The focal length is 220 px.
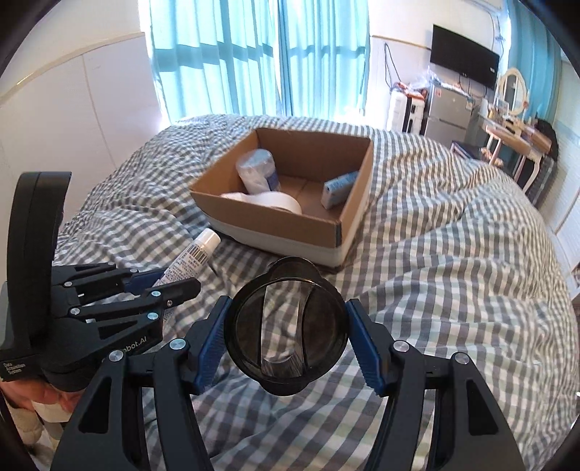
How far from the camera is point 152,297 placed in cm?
12.7

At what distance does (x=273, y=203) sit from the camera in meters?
0.290

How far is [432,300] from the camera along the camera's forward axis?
0.178m

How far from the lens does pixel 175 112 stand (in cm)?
98.6

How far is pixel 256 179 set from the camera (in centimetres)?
35.2

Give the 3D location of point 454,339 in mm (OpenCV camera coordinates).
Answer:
(138, 80, 136)

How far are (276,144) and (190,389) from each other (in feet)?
1.323

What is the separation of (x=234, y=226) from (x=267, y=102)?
202.1 centimetres

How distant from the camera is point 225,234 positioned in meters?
0.365

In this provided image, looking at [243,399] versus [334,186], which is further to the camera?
[334,186]

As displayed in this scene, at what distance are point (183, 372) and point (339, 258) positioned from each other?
0.230 metres

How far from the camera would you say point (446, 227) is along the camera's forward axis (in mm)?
280

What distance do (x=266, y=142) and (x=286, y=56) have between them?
2.161 meters

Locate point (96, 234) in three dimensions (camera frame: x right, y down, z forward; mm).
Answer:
(-296, -13, 249)

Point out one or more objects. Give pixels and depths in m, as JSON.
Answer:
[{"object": "checked bedcover", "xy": [452, 290], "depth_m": 0.180}, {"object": "dark round lid", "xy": [288, 325], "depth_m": 0.243}]

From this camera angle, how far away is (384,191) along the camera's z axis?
1.282ft

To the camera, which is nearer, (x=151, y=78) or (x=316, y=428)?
(x=316, y=428)

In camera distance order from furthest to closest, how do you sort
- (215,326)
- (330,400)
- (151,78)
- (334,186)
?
(151,78) > (334,186) > (330,400) > (215,326)
